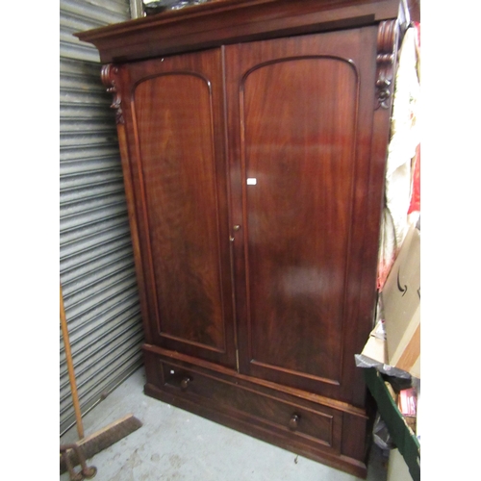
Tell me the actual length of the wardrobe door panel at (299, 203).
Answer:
approximately 1.41 m
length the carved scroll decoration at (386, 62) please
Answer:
approximately 0.30 m
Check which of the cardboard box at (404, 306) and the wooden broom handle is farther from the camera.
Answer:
the wooden broom handle
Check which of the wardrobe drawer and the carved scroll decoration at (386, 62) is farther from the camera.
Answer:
the wardrobe drawer
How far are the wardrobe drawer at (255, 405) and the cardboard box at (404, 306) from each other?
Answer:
approximately 0.98 m
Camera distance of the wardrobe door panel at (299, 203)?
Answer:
approximately 1.78 m
